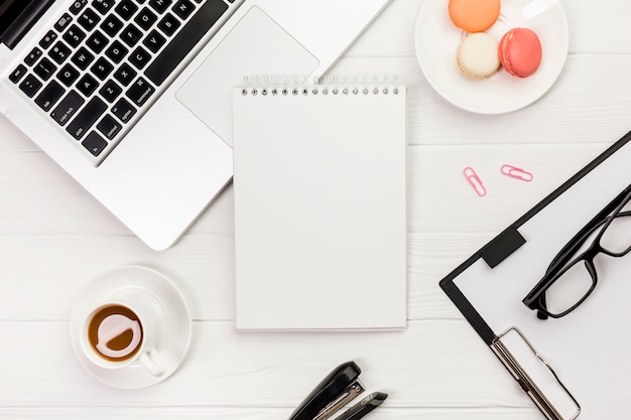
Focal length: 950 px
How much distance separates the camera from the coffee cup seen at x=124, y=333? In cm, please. Roughly 81.6 cm.
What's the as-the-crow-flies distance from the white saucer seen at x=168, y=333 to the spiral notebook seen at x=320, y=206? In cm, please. Somewhere around 17.4 cm.
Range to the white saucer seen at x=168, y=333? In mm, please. Roughly 835 mm from the viewpoint.
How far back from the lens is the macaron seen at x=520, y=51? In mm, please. 785 mm, roughly.
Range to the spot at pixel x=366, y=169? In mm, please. Close to 820 mm.
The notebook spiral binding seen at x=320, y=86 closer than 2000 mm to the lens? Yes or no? yes
